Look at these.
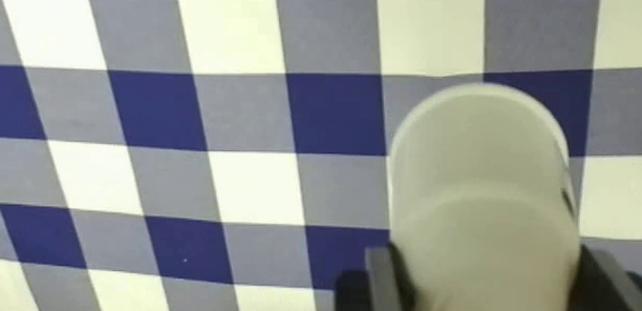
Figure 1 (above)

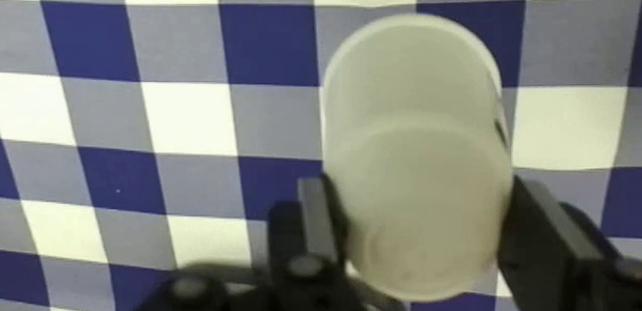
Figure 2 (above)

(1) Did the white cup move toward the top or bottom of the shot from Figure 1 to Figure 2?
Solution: Top
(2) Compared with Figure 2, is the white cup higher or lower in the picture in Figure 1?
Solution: Lower
